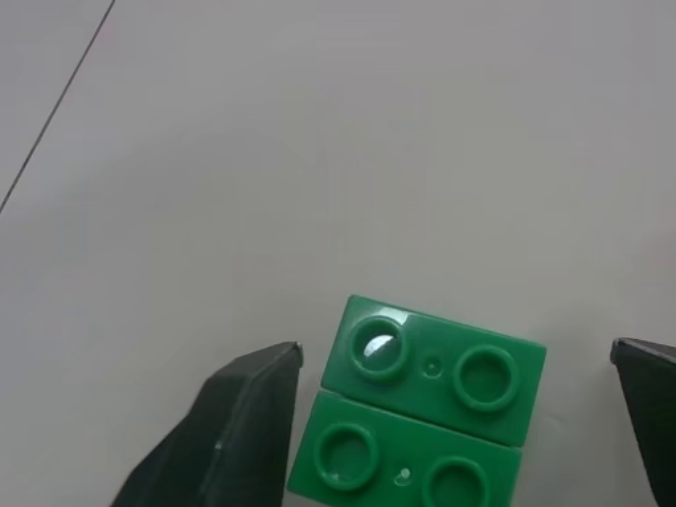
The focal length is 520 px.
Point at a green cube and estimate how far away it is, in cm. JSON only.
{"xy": [420, 477], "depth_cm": 8.6}
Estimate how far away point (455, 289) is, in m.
0.117
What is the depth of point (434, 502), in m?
0.084
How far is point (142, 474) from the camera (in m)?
0.062
